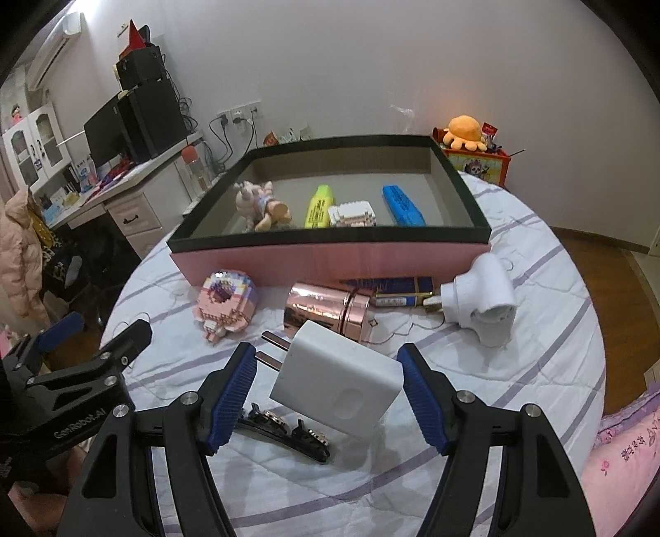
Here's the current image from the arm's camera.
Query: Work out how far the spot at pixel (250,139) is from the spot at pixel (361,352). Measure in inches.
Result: 51.2 in
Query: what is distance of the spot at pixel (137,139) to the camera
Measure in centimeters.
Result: 76.9 cm
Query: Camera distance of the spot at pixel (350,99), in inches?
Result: 35.5 in
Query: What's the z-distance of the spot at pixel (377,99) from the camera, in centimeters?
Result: 88.1 cm
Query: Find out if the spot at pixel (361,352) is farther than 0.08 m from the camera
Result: yes
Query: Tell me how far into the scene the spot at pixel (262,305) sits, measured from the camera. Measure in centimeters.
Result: 21.5 cm
